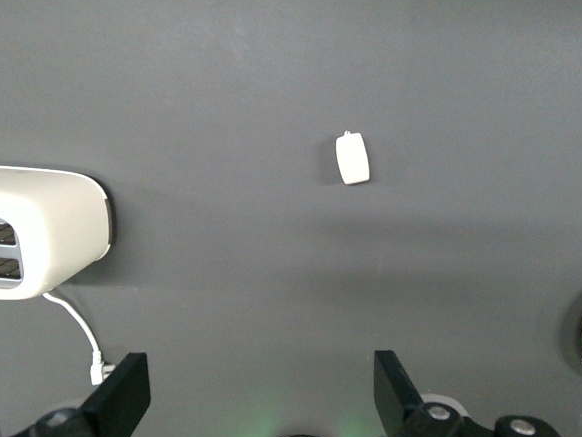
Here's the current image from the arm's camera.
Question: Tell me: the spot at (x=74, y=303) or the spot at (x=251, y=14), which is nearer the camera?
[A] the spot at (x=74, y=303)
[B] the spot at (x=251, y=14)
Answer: [B] the spot at (x=251, y=14)

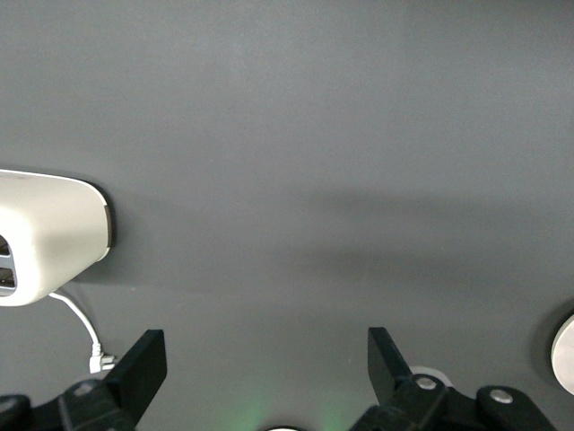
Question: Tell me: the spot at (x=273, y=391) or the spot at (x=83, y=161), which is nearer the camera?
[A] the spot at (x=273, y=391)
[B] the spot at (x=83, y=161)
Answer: [B] the spot at (x=83, y=161)

